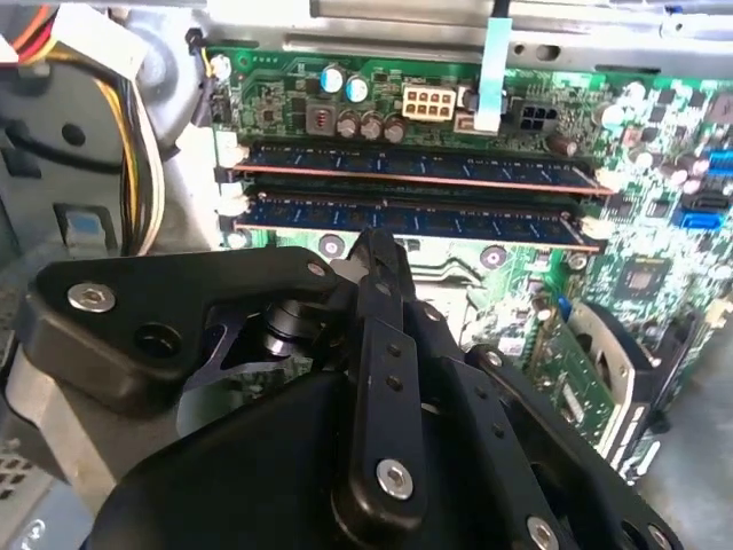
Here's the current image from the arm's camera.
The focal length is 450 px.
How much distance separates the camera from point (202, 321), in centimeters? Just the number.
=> 7.6
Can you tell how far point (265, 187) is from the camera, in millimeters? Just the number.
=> 189
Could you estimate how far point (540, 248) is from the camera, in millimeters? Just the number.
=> 206
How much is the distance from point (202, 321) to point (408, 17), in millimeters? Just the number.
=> 152
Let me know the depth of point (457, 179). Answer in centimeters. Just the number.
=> 16.1
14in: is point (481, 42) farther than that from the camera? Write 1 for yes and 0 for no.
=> 0
